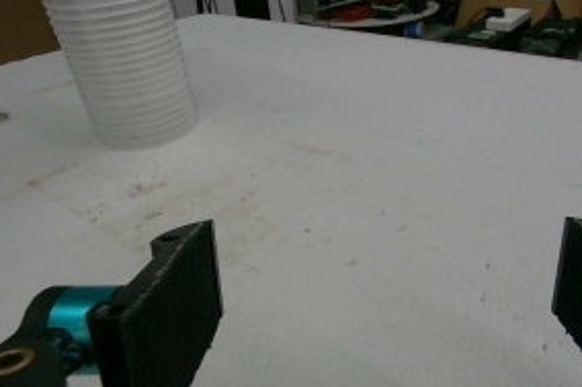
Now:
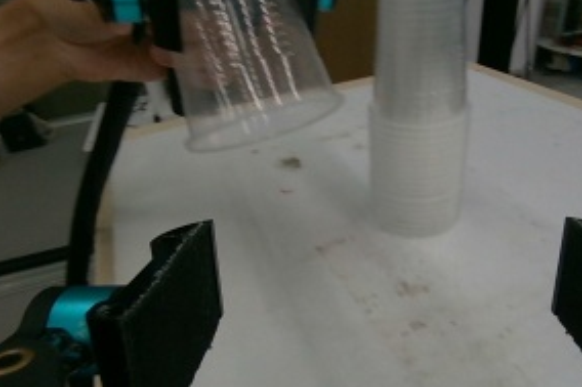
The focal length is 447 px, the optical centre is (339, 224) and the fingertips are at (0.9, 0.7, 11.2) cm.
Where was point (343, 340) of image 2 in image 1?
[62, 252]
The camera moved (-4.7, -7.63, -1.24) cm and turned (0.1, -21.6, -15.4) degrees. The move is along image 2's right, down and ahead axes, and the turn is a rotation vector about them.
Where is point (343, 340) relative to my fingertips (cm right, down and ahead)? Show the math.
Same point in image 1: (62, 252)
Lens distortion: small
With the camera's turn undone = (62, 252) rotated by (-0.1, 21.6, 15.4) degrees = (259, 205)
Parallax in y = 205 - 340 = -135 px
Pixels from centre = 205 - 224 = -19 px
Depth = (focal length * move down - pixels from centre * move ahead) / parallax = (447 * (-7.63) - (-19) * (-1.24)) / (-135) = (-3410.61 - 23.56) / (-135) = -3434.17 / (-135) = 25.4 cm
Right of the camera = (x - centre x) * depth / focal length = (343 - 339) * 25.4 / 447 = 0.2 cm
Down from the camera = (y - centre y) * depth / focal length = (340 - 224) * 25.4 / 447 = 6.6 cm
Offset = (right, down, depth) - fingertips = (0.2, 6.6, 25.4) - (0.9, 0.7, 11.2) = (-0.7, 5.9, 14.2) cm
Would the fingertips close on that exact spot? no
